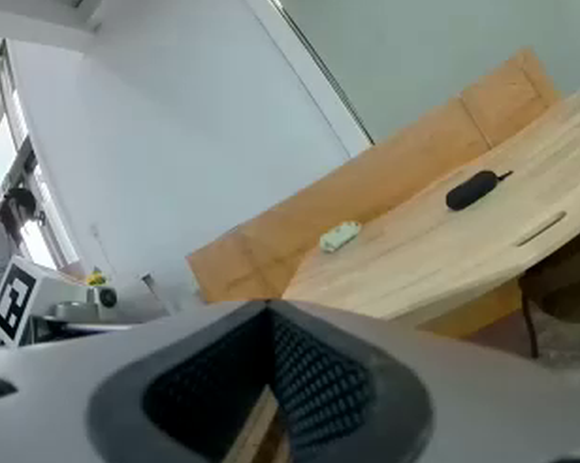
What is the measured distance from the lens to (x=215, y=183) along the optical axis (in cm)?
143.7

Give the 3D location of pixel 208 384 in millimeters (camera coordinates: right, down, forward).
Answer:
(-25, 49, 86)

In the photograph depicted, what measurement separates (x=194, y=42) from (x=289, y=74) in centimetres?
57.8

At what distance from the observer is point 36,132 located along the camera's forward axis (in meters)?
1.831

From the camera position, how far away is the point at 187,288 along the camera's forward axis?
1.689 metres

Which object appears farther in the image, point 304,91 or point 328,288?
point 304,91

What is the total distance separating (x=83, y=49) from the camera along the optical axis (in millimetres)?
1422

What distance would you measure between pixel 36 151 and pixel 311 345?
9.597ft

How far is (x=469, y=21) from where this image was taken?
967mm

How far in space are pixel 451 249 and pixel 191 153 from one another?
1.300m

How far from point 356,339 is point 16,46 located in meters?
3.625

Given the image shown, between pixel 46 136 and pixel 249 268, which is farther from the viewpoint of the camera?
pixel 46 136

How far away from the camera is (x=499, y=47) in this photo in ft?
3.195

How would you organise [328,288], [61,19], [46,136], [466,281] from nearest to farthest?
[466,281] < [328,288] < [61,19] < [46,136]

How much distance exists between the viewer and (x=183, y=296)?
1576 millimetres

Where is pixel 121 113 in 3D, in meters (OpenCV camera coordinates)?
(-1.060, -0.696, 1.482)

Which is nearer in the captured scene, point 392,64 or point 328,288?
point 328,288

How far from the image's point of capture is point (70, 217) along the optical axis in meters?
1.921

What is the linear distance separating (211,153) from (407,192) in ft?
3.168

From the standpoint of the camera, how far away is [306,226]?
1294 mm

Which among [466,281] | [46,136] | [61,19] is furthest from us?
[46,136]

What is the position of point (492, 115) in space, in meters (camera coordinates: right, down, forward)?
(0.824, -0.420, 0.944)

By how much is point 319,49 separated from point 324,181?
0.662 m
